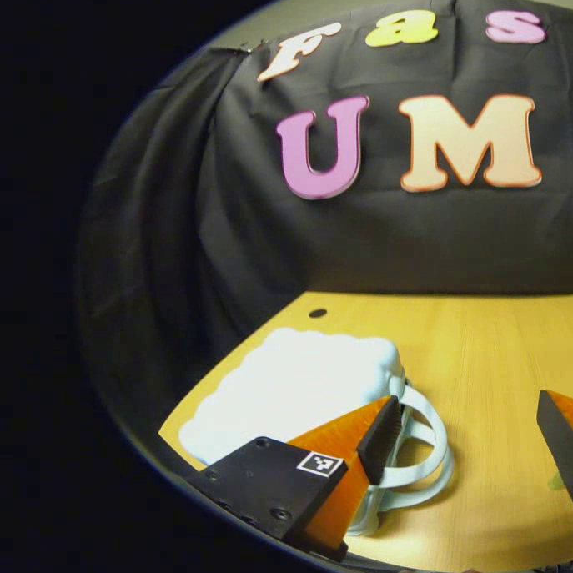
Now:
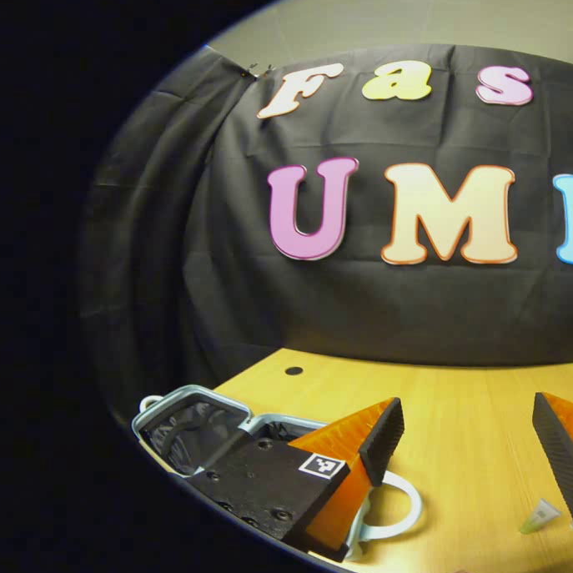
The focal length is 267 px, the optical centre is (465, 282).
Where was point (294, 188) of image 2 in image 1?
[305, 132]
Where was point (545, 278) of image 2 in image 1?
[571, 203]
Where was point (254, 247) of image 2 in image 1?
[269, 195]
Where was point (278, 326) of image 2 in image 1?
[299, 270]
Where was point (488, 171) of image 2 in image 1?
[506, 99]
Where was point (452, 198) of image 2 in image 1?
[471, 124]
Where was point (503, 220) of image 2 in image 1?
[525, 144]
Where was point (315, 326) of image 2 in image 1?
[338, 265]
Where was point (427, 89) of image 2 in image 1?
[434, 32]
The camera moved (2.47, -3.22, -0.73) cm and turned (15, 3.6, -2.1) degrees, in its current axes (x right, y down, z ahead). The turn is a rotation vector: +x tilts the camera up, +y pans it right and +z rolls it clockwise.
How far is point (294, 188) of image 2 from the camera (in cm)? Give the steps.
Same point in image 1: (305, 132)
Lens distortion: too large to triangulate
Depth by eye ≈ 58.1 cm
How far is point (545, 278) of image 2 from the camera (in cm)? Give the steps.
Same point in image 1: (571, 203)
Lens distortion: too large to triangulate
Depth by eye ≈ 63.9 cm
